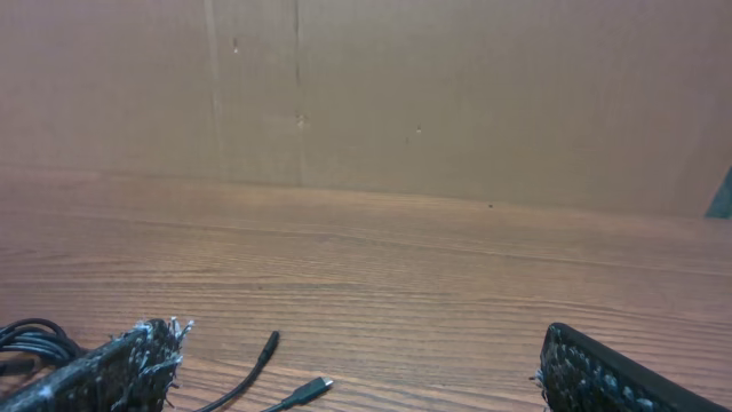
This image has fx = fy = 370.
Point (135, 371) appears at a camera distance of 0.078 meters.
Relative to point (60, 358), point (113, 30) is further back by 0.291 meters.
Out of point (108, 334) and point (87, 38), the one further from the camera is point (87, 38).
The camera is separated from point (58, 142) by 0.674 meters.
The estimated depth of the brown cardboard wall seen at (459, 93) from the camera is 0.562 meters.
The distance separating the brown cardboard wall seen at (459, 93) and point (60, 358) is roughly 0.554 meters.
Seen from the camera, point (491, 363) lies at a depth of 0.318 meters.
Point (58, 142) lies at a distance from point (135, 371) of about 0.798 meters.
